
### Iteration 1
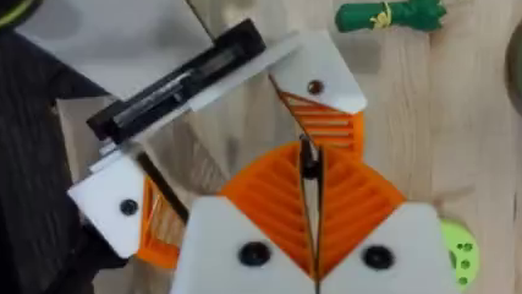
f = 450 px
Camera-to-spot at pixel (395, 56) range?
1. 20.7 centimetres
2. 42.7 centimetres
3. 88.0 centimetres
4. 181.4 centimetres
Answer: 2

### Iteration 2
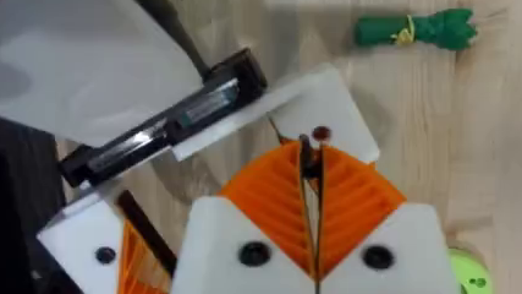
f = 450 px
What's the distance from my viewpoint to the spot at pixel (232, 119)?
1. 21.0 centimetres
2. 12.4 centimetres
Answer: 1
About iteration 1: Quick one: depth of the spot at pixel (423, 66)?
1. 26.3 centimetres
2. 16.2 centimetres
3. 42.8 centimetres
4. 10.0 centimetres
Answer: 3

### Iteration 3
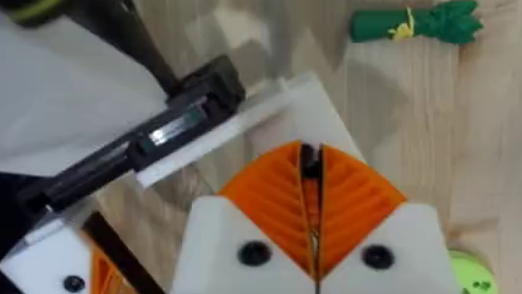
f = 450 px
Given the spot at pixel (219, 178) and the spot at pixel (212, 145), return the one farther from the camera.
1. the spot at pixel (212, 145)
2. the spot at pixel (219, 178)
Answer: 2
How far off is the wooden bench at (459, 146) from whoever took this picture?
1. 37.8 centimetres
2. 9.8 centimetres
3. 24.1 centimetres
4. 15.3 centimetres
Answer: 1
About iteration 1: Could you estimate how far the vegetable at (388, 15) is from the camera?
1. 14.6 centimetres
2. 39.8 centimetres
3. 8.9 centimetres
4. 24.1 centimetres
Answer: 2

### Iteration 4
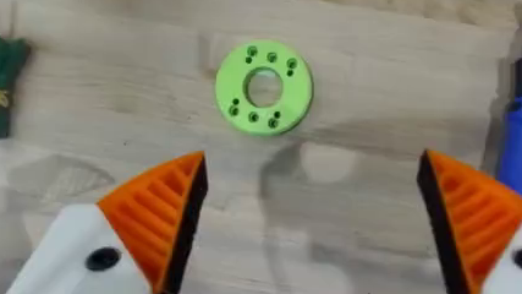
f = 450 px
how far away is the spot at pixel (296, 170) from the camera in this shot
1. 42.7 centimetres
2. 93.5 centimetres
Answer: 1
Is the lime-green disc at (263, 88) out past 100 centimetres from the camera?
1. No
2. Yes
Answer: 1
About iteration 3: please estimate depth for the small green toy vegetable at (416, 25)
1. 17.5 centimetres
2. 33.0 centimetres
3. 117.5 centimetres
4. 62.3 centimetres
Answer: 2
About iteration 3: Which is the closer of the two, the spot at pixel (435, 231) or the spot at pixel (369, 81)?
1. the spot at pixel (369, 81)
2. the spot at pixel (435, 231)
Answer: 2
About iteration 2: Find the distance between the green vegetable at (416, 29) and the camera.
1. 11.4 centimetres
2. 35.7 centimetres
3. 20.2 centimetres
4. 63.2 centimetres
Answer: 2
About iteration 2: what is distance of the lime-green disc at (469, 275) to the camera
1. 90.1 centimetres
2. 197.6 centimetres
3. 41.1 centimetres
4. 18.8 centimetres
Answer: 3
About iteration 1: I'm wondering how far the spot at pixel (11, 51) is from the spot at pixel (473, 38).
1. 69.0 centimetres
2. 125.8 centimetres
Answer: 2
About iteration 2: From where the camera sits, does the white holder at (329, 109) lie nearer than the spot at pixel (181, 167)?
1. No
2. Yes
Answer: 2
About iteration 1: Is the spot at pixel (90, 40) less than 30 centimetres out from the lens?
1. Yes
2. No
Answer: 1
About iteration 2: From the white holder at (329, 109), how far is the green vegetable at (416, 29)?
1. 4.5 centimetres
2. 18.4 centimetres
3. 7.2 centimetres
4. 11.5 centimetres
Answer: 2
